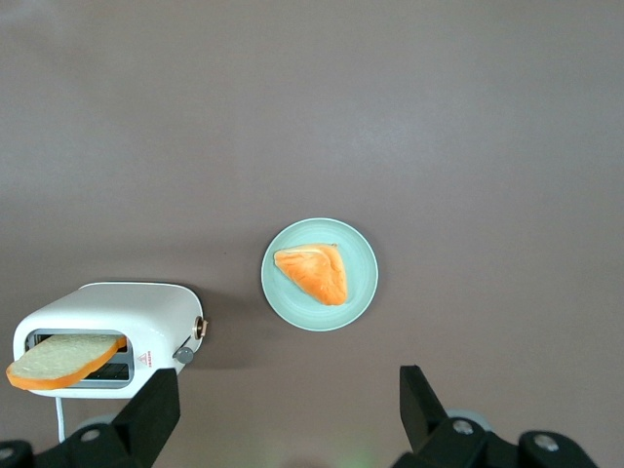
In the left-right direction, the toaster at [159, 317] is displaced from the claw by 218 millimeters to the left.
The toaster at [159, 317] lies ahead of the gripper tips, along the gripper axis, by 371 millimeters.
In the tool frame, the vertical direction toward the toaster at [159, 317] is down.
